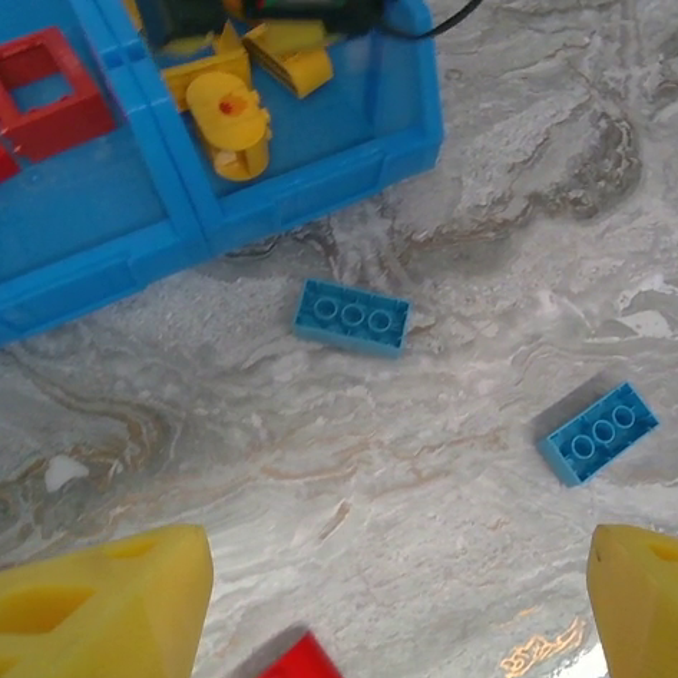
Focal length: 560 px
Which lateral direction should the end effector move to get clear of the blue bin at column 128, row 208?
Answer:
right
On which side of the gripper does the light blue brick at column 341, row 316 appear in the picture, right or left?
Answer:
left
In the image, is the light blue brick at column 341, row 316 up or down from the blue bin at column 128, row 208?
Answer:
down
